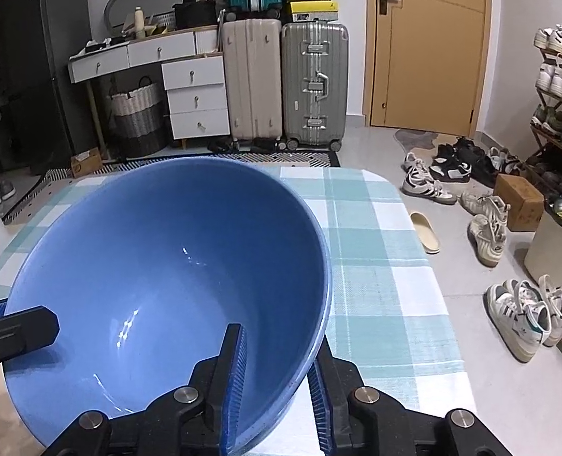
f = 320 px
Depth estimate for the large blue bowl located at 166,272, please. No need to be exact. Answer "not visible" if you can't see it.
Seen from the camera, the large blue bowl located at 166,272 lies at a depth of 21 cm.
